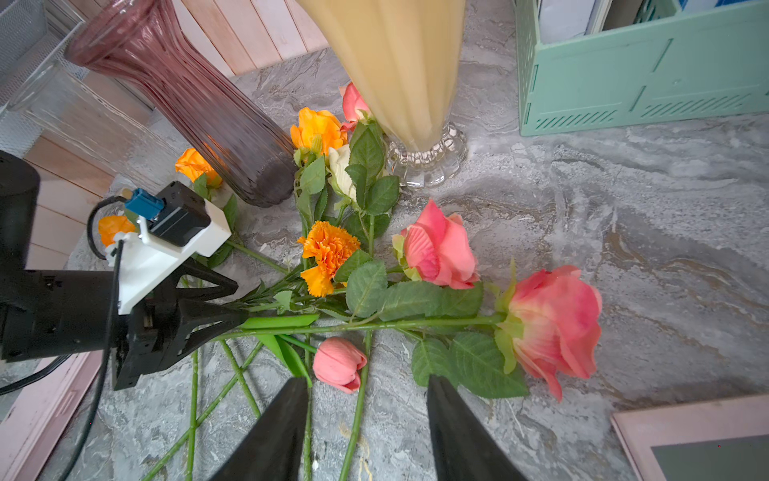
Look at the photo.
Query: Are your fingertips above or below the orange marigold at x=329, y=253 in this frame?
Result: Below.
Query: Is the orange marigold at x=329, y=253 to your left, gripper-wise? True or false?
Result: True.
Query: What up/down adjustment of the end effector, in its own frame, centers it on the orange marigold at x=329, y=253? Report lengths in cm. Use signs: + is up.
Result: -3.3
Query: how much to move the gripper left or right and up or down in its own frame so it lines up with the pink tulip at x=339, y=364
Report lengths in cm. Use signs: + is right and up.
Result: [-2.7, -10.6]
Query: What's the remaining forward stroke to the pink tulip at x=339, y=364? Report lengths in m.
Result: 0.097
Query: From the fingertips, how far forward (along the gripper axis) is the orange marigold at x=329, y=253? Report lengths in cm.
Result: 14.8
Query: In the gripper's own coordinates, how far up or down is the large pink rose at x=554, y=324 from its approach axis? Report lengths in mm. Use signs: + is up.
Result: -23
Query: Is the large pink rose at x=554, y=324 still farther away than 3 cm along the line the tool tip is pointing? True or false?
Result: True.
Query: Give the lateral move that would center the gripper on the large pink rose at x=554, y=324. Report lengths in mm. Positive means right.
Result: 105
